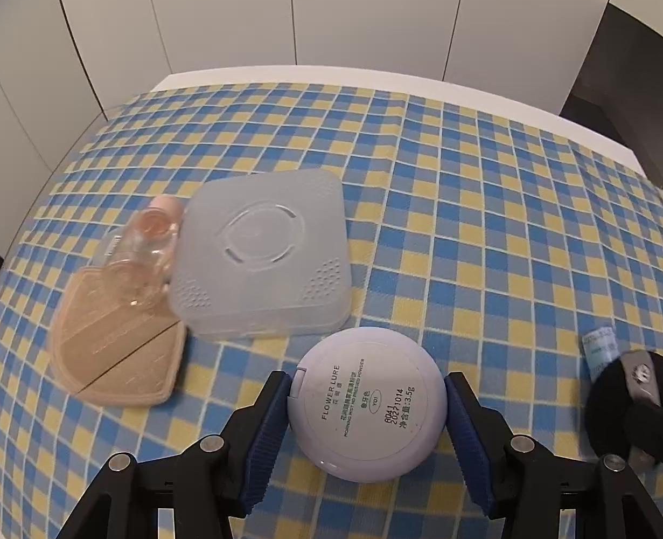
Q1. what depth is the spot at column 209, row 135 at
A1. 23.1 centimeters

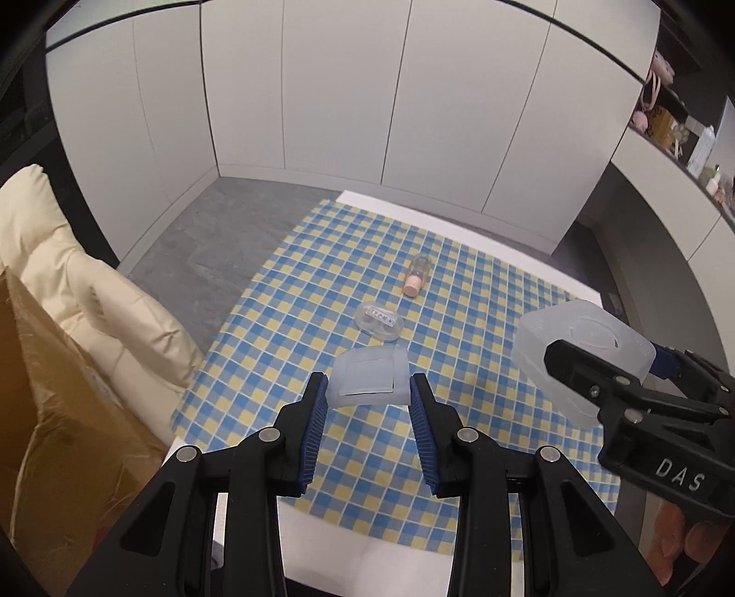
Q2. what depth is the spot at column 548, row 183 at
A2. 90.3 centimeters

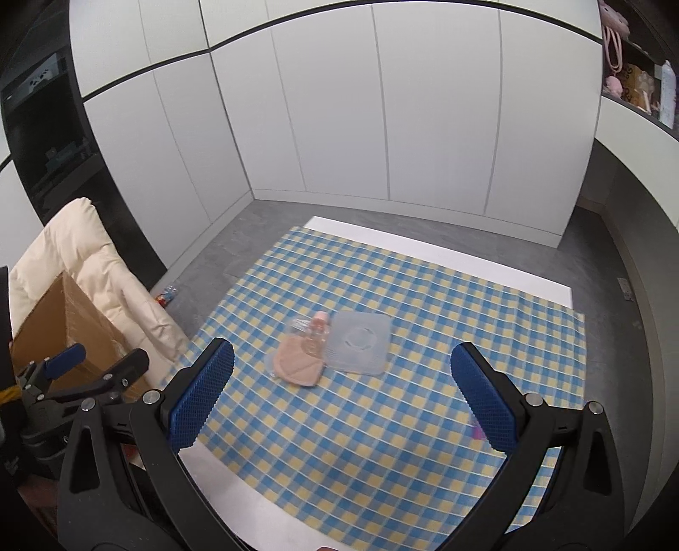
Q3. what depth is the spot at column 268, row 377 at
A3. 32.0 centimeters

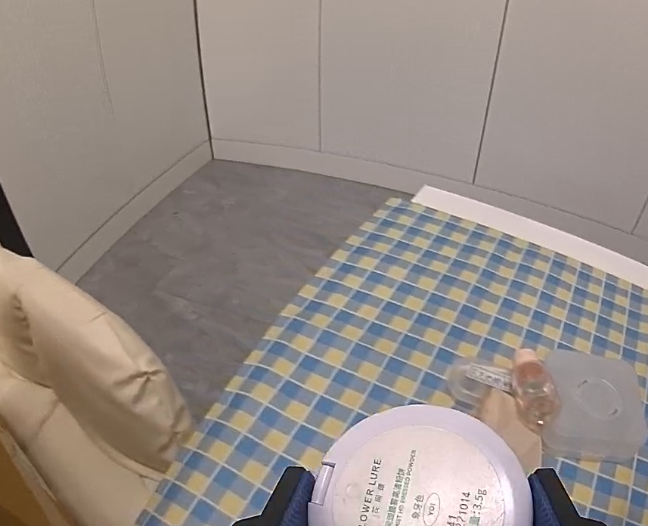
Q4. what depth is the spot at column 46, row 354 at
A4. 32.4 centimeters

